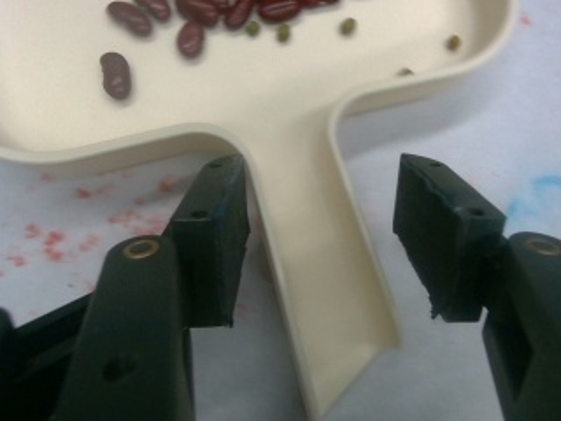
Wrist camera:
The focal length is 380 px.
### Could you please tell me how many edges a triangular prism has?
Nine edges

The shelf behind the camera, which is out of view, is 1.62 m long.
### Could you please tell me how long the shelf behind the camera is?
1.62 m

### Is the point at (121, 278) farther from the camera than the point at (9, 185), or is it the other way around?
The point at (9, 185).

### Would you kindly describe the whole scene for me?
A cream tray with a narrow, open channel lies on a pale surface marked with red and blue. Dark red beans and a few small green ones sit in the wide part of the tray. Two black gripper fingers are on either side of the channel.

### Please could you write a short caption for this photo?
Cream tray between dark gripper fingers

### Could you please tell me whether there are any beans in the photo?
Yes, there are some beans near the top of the photo.

